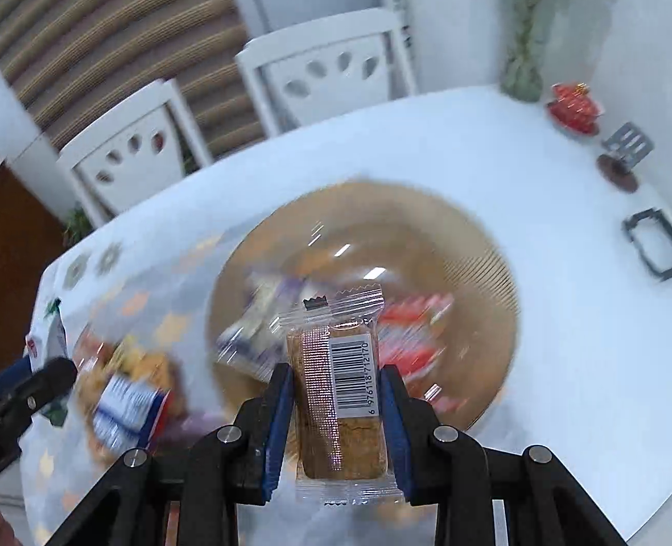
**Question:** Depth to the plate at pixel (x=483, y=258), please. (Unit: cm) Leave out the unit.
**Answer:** 26.7

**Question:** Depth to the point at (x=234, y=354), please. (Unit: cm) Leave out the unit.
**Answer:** 26.1

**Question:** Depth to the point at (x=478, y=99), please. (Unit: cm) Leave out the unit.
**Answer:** 53.0

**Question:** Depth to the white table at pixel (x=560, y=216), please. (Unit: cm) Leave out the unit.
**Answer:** 35.9

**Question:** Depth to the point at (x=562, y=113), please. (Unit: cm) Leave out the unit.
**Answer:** 42.0

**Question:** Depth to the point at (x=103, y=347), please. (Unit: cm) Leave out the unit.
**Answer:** 34.6

